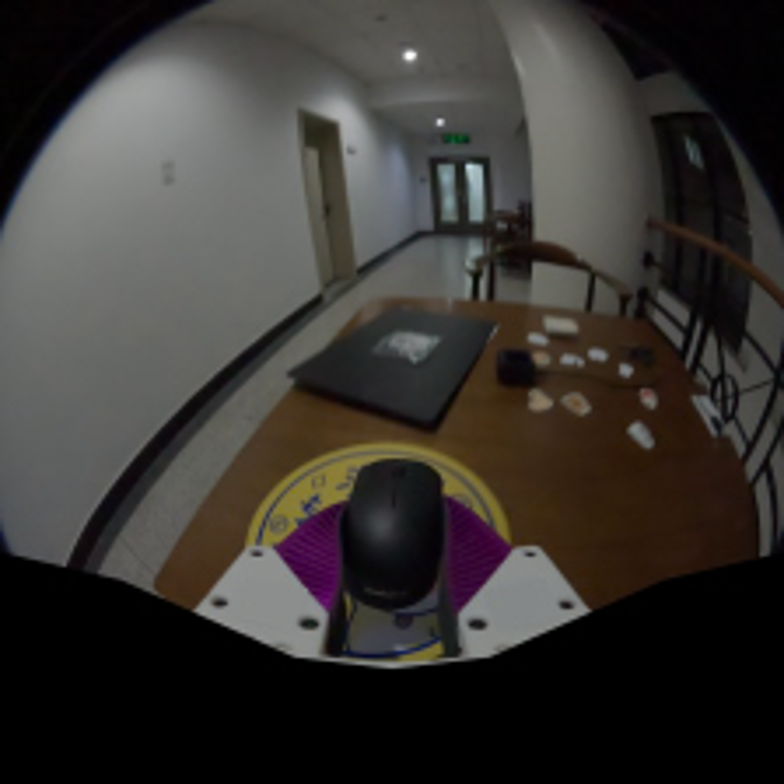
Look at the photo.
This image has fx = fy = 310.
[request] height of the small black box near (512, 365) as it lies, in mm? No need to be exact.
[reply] 33 millimeters
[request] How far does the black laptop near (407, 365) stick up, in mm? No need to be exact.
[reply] 16 millimeters
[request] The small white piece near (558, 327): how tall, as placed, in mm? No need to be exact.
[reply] 19 millimeters
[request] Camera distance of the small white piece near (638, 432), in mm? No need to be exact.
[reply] 286 millimeters
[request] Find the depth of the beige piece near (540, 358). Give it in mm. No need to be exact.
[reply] 439 millimeters
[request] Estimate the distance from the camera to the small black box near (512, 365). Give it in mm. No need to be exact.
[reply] 379 millimeters
